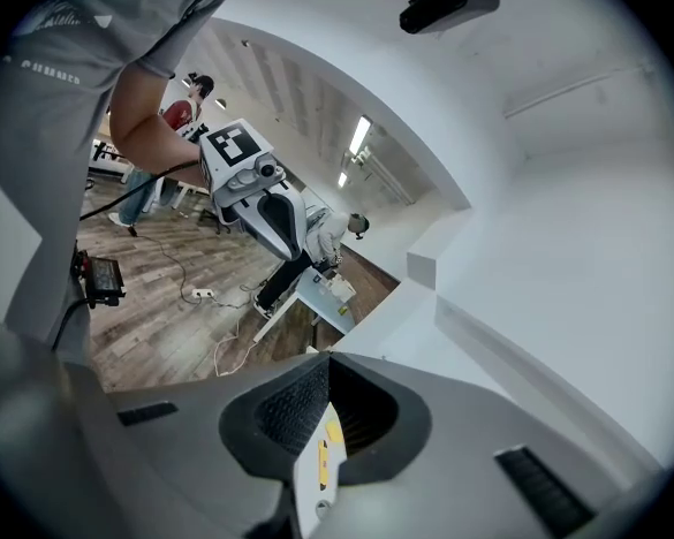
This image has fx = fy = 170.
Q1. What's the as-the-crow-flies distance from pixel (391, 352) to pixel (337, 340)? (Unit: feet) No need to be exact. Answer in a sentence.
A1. My estimate is 4 ft.

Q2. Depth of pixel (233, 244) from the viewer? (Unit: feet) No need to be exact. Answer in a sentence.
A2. It's roughly 9 ft from the lens.

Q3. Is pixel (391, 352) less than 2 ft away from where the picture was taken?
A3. no

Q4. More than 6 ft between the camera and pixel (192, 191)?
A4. yes

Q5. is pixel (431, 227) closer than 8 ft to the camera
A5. yes

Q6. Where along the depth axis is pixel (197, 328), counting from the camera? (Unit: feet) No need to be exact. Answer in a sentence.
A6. It's about 4 ft away.

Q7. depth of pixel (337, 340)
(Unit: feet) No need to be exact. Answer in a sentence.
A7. The depth is 7 ft.

